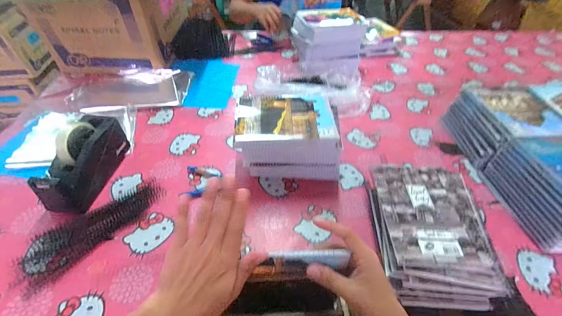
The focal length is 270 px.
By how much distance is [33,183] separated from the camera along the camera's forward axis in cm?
48.3

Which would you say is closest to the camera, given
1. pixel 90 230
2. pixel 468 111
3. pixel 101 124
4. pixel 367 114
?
pixel 90 230

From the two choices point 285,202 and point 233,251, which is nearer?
point 233,251

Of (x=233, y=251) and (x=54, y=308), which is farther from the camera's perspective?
(x=54, y=308)

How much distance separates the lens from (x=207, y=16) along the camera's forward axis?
212.5cm

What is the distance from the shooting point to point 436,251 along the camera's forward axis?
0.415 meters

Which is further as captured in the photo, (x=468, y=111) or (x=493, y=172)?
(x=468, y=111)

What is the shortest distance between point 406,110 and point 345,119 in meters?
0.209

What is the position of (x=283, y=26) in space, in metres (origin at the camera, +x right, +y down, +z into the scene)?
(0.010, -0.509, 1.045)

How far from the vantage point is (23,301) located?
1.388 ft

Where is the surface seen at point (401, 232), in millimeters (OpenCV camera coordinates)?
(194, 120, 433)

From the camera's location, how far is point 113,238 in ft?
1.643

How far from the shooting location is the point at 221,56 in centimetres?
102.8

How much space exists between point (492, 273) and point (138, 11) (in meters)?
1.016

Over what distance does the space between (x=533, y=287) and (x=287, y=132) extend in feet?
1.679

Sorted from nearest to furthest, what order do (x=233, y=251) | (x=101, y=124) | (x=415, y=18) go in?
(x=233, y=251)
(x=101, y=124)
(x=415, y=18)

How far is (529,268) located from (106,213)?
0.809 meters

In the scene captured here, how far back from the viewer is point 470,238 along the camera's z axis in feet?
1.412

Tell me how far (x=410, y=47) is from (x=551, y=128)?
711 mm

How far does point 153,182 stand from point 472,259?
61.4cm

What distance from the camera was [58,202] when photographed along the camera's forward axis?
1.671ft

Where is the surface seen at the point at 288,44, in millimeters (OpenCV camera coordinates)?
(29, -452, 1069)

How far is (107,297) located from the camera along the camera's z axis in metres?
0.431
